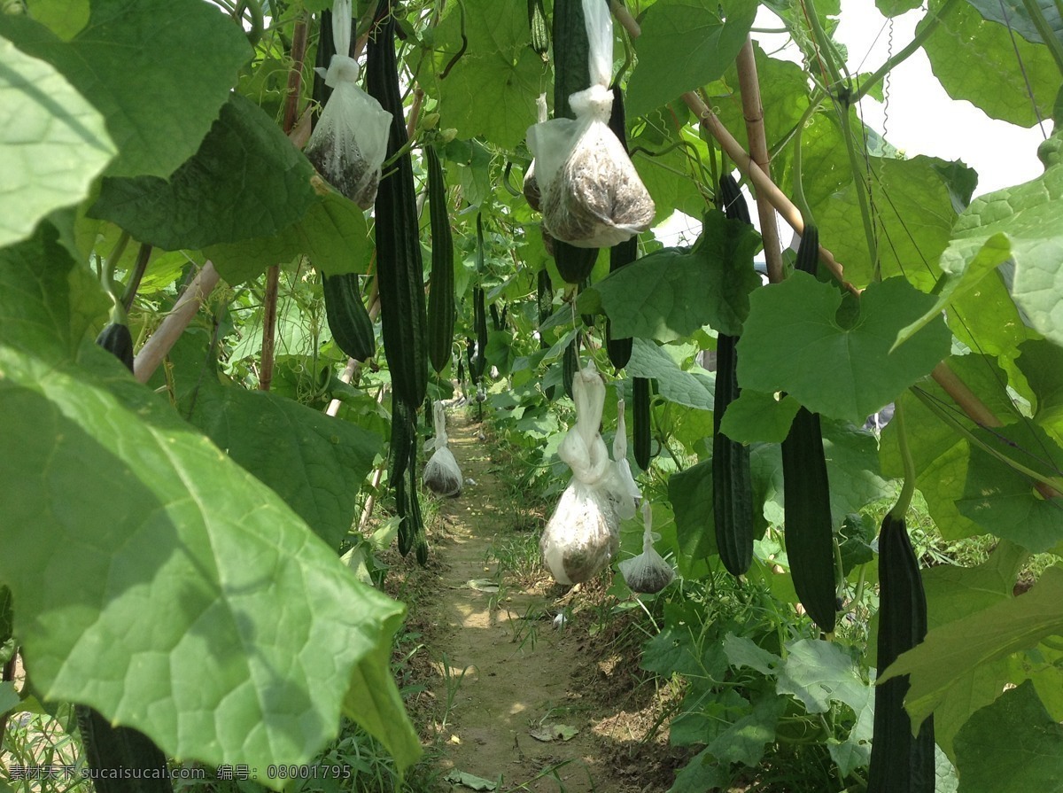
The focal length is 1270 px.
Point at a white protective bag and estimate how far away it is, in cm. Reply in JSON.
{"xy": [584, 493], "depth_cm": 195.5}
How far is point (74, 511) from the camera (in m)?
0.912
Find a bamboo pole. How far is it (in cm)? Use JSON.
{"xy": [275, 269], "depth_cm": 175.6}
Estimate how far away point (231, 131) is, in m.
1.245
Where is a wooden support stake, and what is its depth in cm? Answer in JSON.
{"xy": [759, 155], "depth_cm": 160.7}
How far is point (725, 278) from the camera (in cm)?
162.1
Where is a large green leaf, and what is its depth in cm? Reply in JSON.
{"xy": [217, 187], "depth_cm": 124.5}
